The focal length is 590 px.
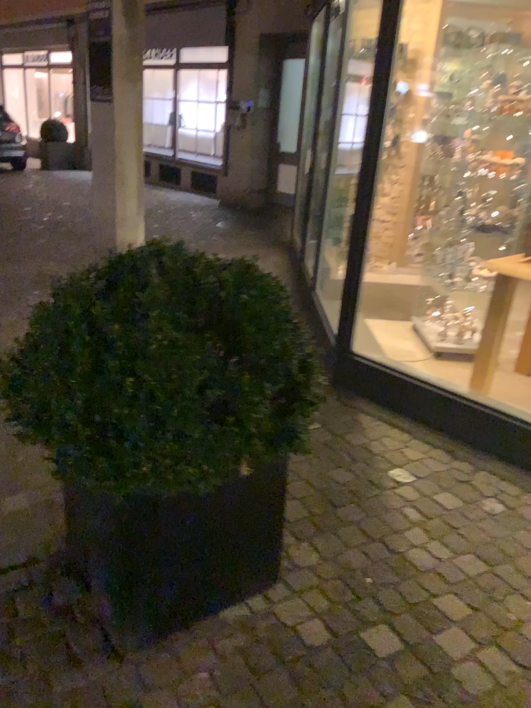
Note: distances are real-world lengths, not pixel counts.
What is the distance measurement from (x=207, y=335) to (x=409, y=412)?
1722mm

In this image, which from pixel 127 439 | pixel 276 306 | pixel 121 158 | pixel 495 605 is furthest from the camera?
pixel 121 158

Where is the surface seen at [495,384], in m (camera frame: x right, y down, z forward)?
(1.30, 0.22, 3.31)

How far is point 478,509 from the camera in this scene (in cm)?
224

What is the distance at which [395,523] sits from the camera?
2137 mm

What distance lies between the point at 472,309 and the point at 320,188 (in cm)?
133

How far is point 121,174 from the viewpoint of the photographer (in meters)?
4.43

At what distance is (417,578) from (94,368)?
125 cm

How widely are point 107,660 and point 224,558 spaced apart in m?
0.39

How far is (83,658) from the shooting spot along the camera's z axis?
1.53 m

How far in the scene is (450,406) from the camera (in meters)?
2.72

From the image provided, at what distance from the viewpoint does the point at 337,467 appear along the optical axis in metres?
2.46

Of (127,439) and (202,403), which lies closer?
(127,439)

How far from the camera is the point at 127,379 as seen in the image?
1.25 m

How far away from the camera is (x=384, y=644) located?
1.62m

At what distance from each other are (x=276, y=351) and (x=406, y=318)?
3189mm

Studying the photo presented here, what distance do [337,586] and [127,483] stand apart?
869 mm

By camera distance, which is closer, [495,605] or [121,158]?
[495,605]

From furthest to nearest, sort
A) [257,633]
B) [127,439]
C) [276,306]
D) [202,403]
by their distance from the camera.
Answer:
[257,633] > [276,306] > [202,403] > [127,439]

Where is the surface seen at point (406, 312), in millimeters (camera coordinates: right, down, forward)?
(1101, -261, 4543)

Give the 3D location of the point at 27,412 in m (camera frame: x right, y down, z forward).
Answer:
(-0.56, 0.16, 1.39)

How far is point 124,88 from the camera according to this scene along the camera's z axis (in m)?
4.22
